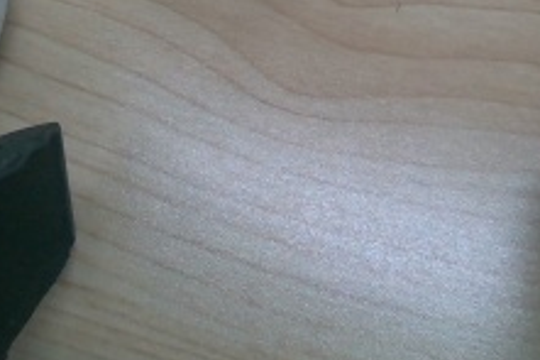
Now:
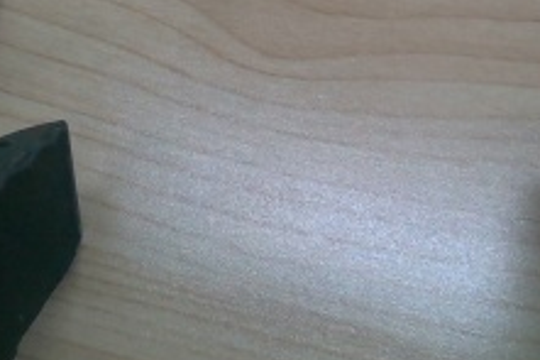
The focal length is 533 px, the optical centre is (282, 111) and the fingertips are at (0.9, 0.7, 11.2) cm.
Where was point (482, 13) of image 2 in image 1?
[520, 57]
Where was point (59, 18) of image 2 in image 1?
[78, 41]
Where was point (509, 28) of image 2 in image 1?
out of view
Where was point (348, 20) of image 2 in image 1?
[378, 58]
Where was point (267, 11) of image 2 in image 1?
[293, 43]
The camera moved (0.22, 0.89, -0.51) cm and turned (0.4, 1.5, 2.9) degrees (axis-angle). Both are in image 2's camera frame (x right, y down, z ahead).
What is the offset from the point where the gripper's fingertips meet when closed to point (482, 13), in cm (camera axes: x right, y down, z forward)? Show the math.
Same point in image 1: (520, 57)
Lens distortion: small
Without the rotation = (520, 57) rotated by (-0.4, -1.5, -2.9) degrees = (500, 50)
Parallax in y = 50 - 13 = 37 px
Pixels from centre = 50 - 111 = -61 px
Depth = (focal length × move down - pixels from centre × move ahead) / parallax = (533 × 0.89 - (-61) × (-0.51)) / 37 = (474.37 - 31.11) / 37 = 443.26 / 37 = 12.0 cm
Right of the camera = (x - centre x) × depth / focal length = (482 - 282) × 12.0 / 533 = 4.5 cm
Down from the camera = (y - centre y) × depth / focal length = (13 - 111) × 12.0 / 533 = -2.2 cm
From the fingertips = (right, down, depth) - fingertips = (4.5, -2.2, 12.0) - (0.9, 0.7, 11.2) = (3.6, -2.9, 0.8) cm
Between the fingers? no
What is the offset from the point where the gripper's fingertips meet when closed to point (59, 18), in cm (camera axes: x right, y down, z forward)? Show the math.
Same point in image 1: (78, 41)
Lens distortion: small
Without the rotation = (78, 41) rotated by (-0.4, -1.5, -2.9) degrees = (59, 55)
Parallax in y = 55 - 18 = 37 px
Pixels from centre = 55 - 111 = -56 px
Depth = (focal length × move down - pixels from centre × move ahead) / parallax = (533 × 0.89 - (-56) × (-0.51)) / 37 = (474.37 - 28.56) / 37 = 445.81 / 37 = 12.0 cm
Right of the camera = (x - centre x) × depth / focal length = (59 - 282) × 12.0 / 533 = -5.0 cm
Down from the camera = (y - centre y) × depth / focal length = (18 - 111) × 12.0 / 533 = -2.1 cm
From the fingertips = (right, down, depth) - fingertips = (-5.0, -2.1, 12.0) - (0.9, 0.7, 11.2) = (-5.9, -2.8, 0.8) cm
Between the fingers? no
